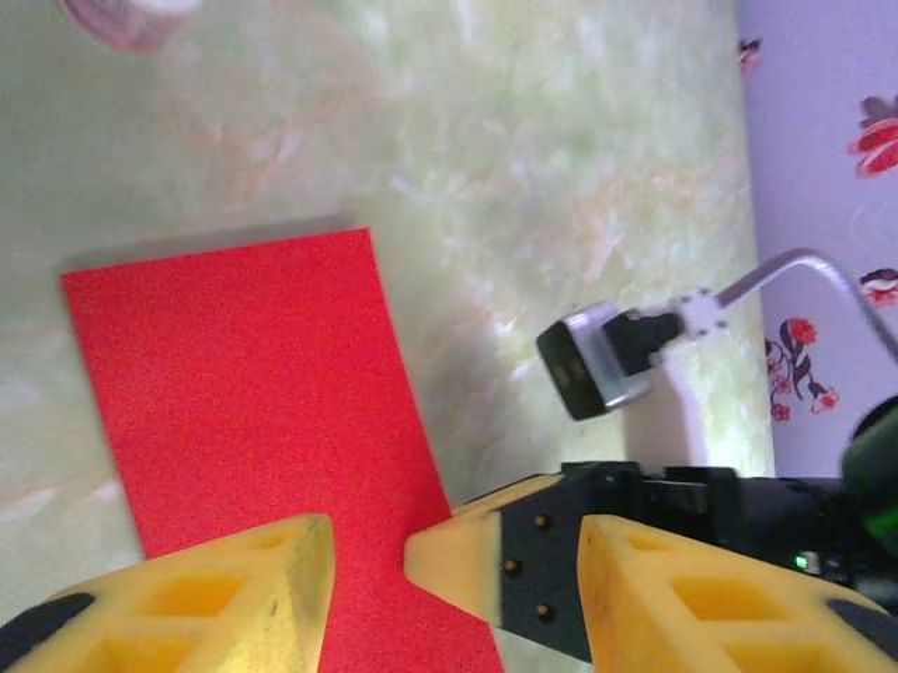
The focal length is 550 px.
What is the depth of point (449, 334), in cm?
24.3
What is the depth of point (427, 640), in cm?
21.6
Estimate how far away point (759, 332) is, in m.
0.547
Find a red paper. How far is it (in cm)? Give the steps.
Location: (247, 375)
Edges: (134, 518), (421, 430)
Span in pixels = sqrt((421 - 134)**2 + (518 - 430)**2) = 300 px
Actual span ~ 10.4 cm
Depth = focal length * actual span / span in pixels = 550 * 10.4 / 300 = 19.1 cm
